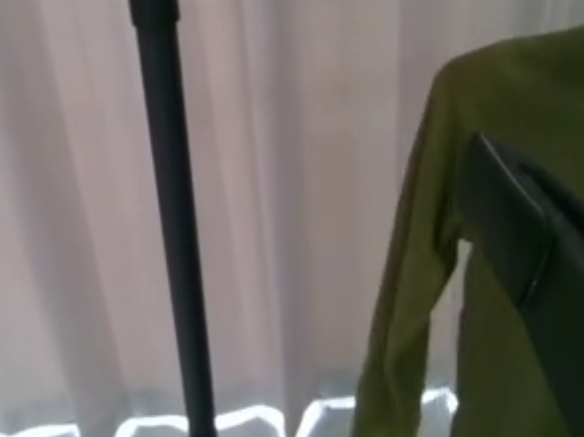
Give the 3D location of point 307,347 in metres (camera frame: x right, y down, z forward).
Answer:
(0.024, 0.258, 1.339)

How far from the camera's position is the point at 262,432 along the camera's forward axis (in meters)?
1.375

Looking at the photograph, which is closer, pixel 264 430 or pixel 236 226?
pixel 236 226

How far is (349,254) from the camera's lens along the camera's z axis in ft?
4.014

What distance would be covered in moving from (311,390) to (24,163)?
0.766 m

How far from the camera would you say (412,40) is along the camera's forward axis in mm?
984

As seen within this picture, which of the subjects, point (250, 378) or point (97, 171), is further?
point (250, 378)

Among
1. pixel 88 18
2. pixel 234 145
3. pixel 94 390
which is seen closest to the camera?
pixel 88 18

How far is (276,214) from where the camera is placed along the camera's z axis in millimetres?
1127

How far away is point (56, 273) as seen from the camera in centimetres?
109.7

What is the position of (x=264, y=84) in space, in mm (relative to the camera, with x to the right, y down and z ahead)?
(-45, -207, 989)

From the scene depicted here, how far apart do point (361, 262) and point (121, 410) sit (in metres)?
0.593

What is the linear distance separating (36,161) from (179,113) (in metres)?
0.730

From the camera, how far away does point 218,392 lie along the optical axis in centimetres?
135.1

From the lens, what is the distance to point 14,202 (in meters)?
1.000

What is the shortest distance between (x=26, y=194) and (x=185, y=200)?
0.732 m

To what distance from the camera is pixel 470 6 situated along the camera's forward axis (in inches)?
37.82

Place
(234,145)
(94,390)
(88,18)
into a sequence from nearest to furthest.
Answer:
(88,18) → (234,145) → (94,390)

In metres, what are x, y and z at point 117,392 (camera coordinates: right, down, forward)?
(-0.365, 0.366, 1.319)

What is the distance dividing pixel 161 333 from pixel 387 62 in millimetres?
664

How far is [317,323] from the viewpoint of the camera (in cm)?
132.2

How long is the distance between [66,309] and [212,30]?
1.917 ft

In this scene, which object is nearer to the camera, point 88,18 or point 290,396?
point 88,18
